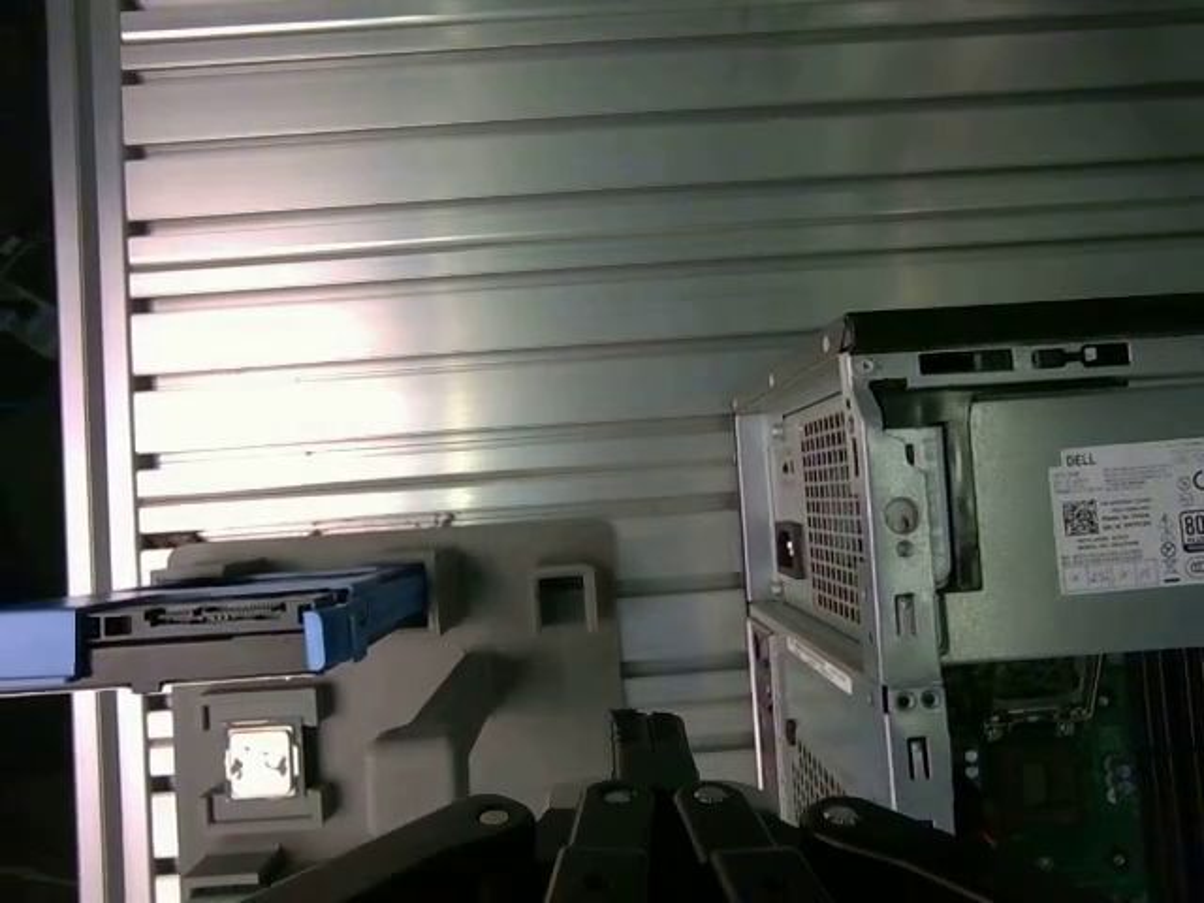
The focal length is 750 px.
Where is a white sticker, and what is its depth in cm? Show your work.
Pixel: (1129, 518)
Edge pixels: (1124, 445), (1136, 590)
Size in the image = sqrt((1136 - 1124)^2 + (590 - 445)^2) = 145 px
Actual size: about 4.2 cm
Depth = focal length * actual size / size in the image = 750 * 4.2 / 145 = 21.7 cm
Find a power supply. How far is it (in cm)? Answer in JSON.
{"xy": [1073, 567], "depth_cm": 21.5}
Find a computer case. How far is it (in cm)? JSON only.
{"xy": [885, 377], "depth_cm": 20.7}
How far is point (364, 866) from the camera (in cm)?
9.3
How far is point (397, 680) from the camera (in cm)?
35.9
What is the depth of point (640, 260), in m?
0.380
